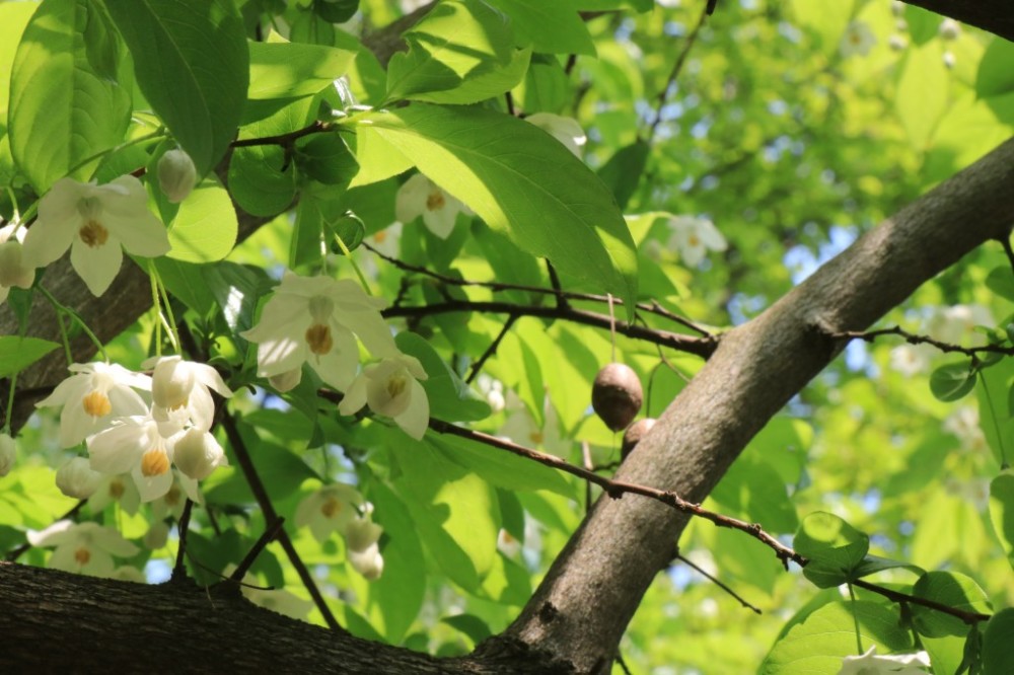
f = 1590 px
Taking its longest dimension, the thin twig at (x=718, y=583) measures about 21 mm.
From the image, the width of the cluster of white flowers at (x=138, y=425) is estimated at 27 mm.
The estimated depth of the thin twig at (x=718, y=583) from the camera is 334 mm.
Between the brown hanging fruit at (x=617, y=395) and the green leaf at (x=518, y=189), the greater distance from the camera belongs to the brown hanging fruit.
